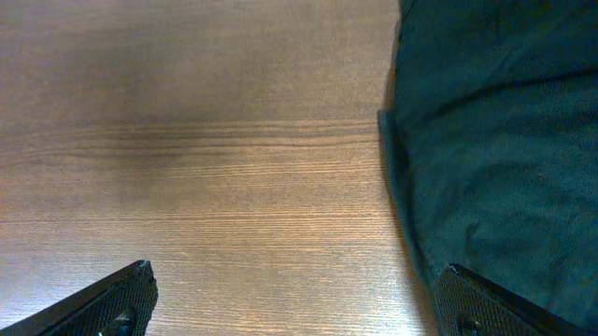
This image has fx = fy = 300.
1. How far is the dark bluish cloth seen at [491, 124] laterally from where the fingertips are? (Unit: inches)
right by 6.5 in
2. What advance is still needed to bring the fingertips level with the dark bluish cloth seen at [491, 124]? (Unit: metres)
0.179 m
